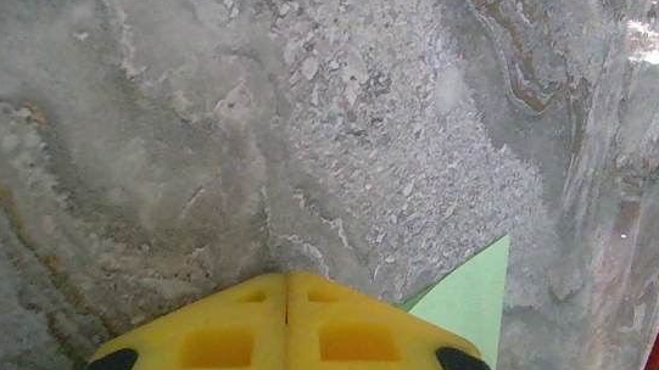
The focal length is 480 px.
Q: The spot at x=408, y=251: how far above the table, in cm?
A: roughly 0 centimeters
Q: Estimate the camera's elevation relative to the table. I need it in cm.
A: roughly 7 centimeters
